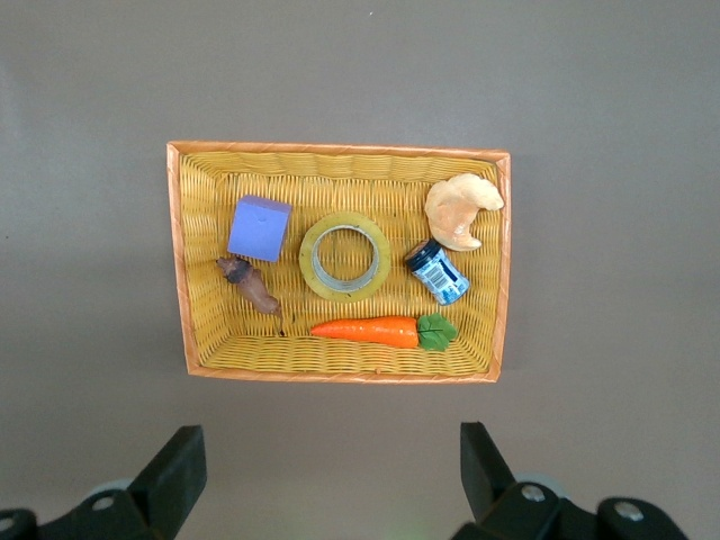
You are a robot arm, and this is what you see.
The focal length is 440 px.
How far left or right should I steer the arm to line up with the orange carrot near x=388, y=331? Reply in plain English.
Close to 4.9 cm to the right.
How far must you still advance to be level with the tape near x=333, y=289? Reply in plain English.
Close to 37.8 cm.
Determine the lateral and vertical displacement of the end effector required to align it with the yellow tray near x=380, y=182 in the tool frame. Reply in plain English.
3.8 cm to the right and 12.7 cm up, roughly.
Would the orange carrot near x=388, y=331 remain out ahead of the end effector after it moves 20 cm forward? Return a boolean.
True
